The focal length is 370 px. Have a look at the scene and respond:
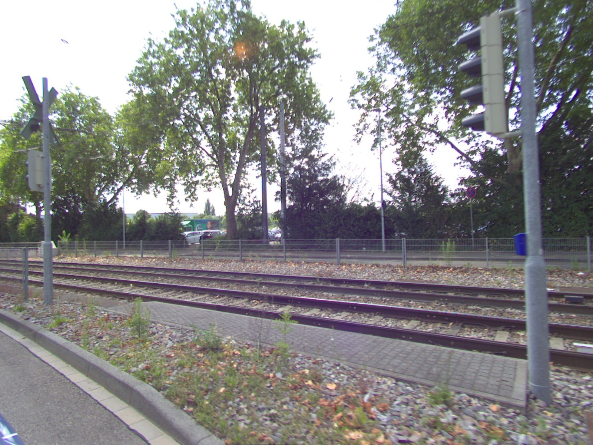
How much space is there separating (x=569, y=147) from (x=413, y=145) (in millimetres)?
7289

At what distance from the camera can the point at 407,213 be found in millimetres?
23094

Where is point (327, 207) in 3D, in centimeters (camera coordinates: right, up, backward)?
(206, 97, -2541)

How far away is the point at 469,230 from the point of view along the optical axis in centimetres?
2291

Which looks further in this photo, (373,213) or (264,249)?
(264,249)

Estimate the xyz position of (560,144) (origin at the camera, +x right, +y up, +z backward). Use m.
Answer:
(13.39, 3.86, -19.72)

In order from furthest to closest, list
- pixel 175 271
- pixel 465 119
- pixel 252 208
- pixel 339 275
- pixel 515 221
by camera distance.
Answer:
1. pixel 252 208
2. pixel 515 221
3. pixel 175 271
4. pixel 339 275
5. pixel 465 119

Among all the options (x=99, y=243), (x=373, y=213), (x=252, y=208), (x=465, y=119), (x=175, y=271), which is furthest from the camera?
(x=99, y=243)

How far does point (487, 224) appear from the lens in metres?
20.9

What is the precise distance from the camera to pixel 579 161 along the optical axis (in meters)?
17.9

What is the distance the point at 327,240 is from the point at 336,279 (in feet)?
42.0

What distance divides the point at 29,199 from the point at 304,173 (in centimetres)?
3251

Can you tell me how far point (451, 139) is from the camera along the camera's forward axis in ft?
82.3

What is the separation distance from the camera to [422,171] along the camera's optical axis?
23.4m

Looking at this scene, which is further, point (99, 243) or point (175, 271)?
point (99, 243)

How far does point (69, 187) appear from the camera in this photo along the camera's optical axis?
136ft

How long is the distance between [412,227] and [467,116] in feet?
65.5

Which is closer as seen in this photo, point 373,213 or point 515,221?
point 515,221

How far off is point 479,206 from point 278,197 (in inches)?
535

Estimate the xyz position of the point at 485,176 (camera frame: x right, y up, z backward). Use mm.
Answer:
(10197, 2406, -20718)

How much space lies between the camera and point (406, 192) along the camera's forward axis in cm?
2447

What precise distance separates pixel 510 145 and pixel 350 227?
9849 millimetres

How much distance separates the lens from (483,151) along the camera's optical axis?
76.2 feet
